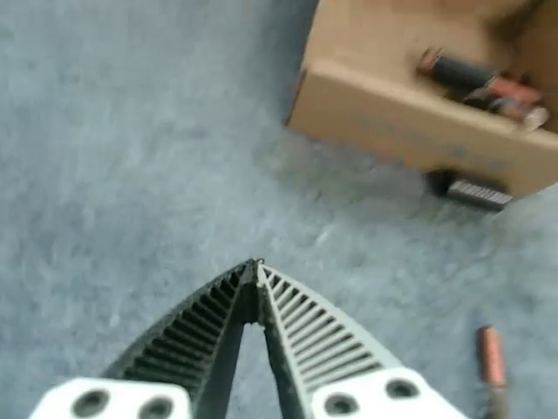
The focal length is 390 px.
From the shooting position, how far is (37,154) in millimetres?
201

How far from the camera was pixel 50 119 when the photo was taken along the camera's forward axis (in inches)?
8.28

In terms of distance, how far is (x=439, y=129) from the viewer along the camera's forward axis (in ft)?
0.648

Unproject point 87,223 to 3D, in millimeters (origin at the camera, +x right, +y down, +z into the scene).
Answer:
(-92, 6, 190)

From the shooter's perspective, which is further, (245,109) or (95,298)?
(245,109)

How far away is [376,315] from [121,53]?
0.207m

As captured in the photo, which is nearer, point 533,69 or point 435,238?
point 435,238

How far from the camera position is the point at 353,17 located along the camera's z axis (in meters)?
0.275

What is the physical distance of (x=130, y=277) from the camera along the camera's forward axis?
0.599 ft

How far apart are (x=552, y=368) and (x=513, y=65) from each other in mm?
204

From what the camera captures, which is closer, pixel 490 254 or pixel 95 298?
pixel 95 298

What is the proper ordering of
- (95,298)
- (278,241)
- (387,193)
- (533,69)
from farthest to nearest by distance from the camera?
1. (533,69)
2. (387,193)
3. (278,241)
4. (95,298)

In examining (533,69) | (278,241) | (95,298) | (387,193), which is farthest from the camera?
(533,69)

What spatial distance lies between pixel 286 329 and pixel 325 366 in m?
0.016

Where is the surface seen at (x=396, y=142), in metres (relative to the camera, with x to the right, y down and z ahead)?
(0.064, -0.037, 0.215)

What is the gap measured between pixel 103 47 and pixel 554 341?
297 mm

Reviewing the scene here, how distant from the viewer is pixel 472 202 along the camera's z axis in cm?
21.9

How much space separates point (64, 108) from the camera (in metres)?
0.214

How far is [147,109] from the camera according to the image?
8.73 inches

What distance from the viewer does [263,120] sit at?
0.231m

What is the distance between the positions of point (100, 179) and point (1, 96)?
0.248 feet

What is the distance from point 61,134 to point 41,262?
0.228ft

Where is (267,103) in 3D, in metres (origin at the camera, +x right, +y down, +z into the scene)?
(-0.007, -0.064, 0.236)
